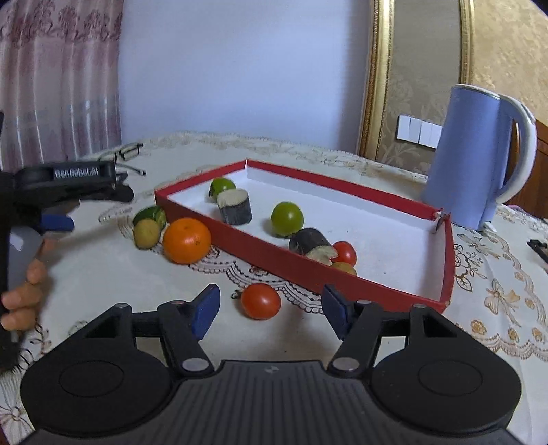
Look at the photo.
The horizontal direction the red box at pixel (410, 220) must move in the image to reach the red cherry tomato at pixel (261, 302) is left.
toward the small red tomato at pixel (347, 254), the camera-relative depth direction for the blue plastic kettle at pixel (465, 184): closer
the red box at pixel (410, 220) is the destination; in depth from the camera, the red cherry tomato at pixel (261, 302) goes farther
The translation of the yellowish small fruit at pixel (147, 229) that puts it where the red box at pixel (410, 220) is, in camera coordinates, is 31 cm to the right, 1 cm up and 7 cm forward.
